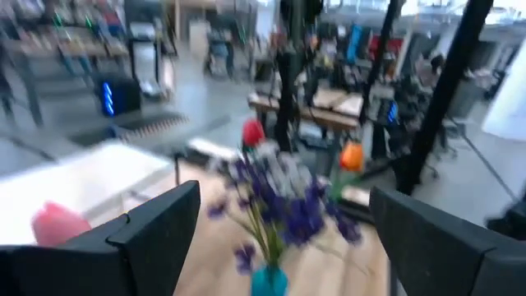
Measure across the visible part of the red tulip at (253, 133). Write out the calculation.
Physical span ≈ 3.7 cm
Endpoints: (242, 133), (264, 133)
Span in pixels = 264 − 242 = 22 px
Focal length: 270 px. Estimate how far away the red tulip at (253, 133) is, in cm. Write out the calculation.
Distance from the camera = focal length × physical span / span in pixels = 270 × 3.7 / 22 = 45.4 cm
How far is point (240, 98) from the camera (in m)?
5.167
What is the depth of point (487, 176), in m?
3.355
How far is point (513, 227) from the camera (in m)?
0.605
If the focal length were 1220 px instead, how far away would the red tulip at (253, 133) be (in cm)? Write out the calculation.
Distance from the camera = focal length × physical span / span in pixels = 1220 × 3.7 / 22 = 205.2 cm
